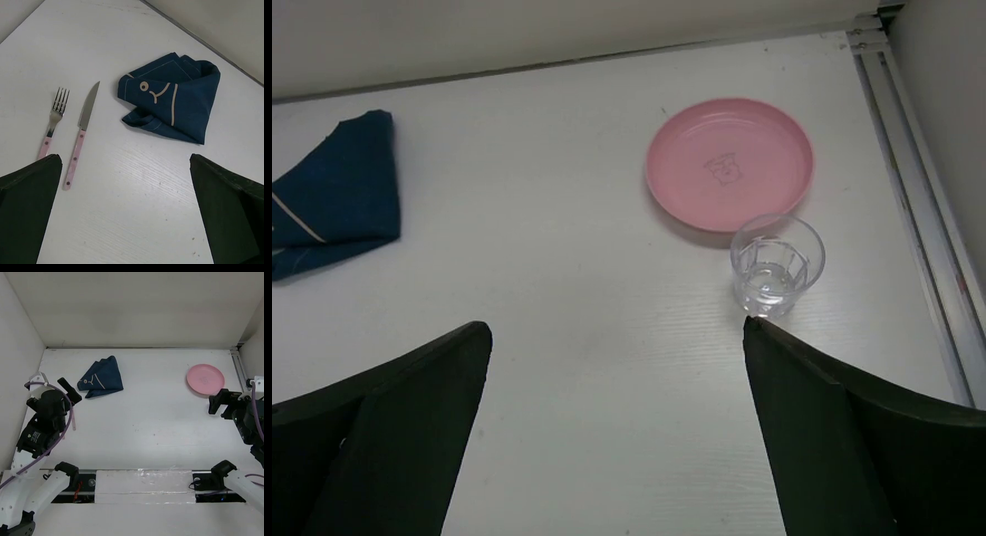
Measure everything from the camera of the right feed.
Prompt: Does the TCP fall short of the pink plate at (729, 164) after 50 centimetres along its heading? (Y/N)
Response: N.

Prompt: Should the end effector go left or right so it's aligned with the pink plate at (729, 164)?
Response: Right.

